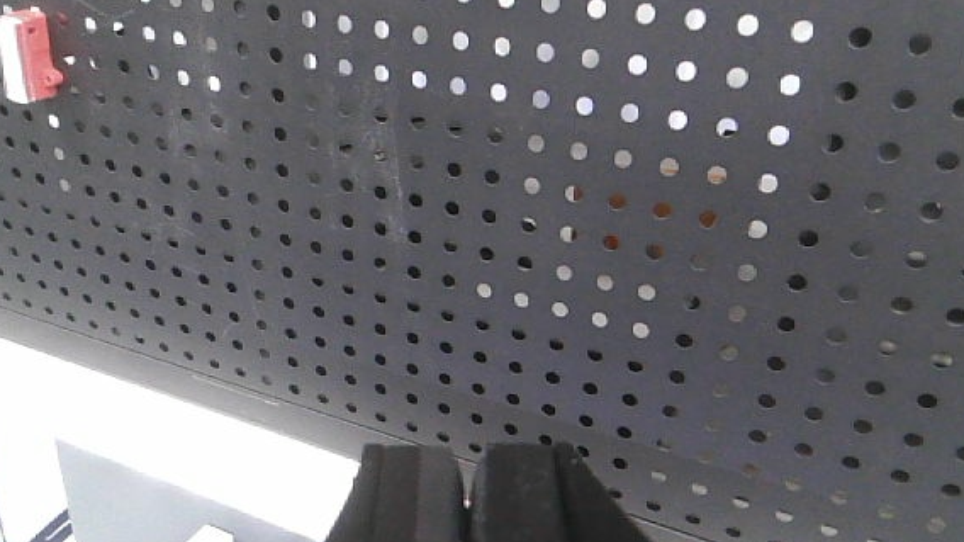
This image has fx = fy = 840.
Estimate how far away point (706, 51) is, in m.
0.27
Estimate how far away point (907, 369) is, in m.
0.28
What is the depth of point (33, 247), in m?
0.44
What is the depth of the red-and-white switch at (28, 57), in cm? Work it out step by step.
Actual size ≈ 3.8 cm
Edge pixels: (18, 10), (37, 100)
Apparent size = √((37 − 18)² + (100 − 10)²) = 92 px
Depth = focal length × actual size / apparent size = 840 × 3.8 / 92 = 34.7 cm
